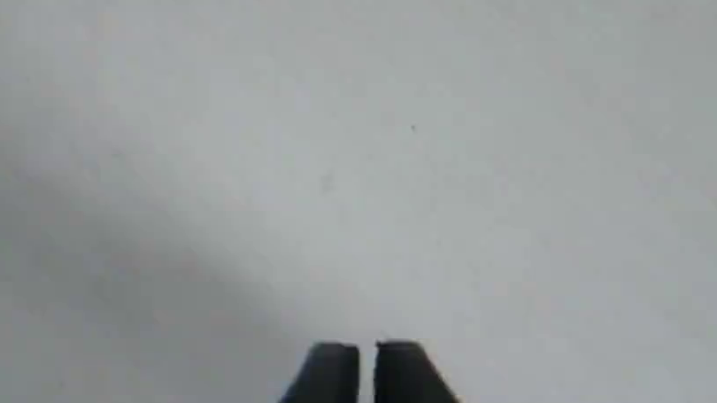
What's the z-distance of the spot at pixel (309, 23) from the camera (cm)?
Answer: About 25.9 centimetres.
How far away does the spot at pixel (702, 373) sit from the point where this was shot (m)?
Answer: That's 0.292 metres.
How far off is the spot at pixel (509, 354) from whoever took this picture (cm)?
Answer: The camera is 27.6 centimetres from the spot at pixel (509, 354).
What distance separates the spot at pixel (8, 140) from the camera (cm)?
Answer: I'd estimate 24.0 centimetres.
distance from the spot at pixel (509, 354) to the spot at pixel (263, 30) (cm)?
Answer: About 13.8 centimetres.
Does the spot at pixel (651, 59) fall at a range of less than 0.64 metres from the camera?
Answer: yep
